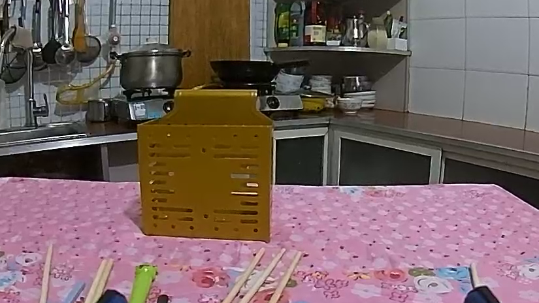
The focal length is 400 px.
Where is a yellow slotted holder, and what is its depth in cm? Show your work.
Position in the image: (203, 157)
Opposite edges: (138, 164), (271, 164)
Size in the image = 271 - 138 = 133 px
Physical size: about 15.2 cm
Distance = focal length * physical size / size in the image = 400 * 15.2 / 133 = 45.7 cm
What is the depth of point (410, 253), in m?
0.42
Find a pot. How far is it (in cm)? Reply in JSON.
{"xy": [153, 66], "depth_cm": 136.6}
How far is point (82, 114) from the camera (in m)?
1.57
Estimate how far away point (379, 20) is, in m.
1.93
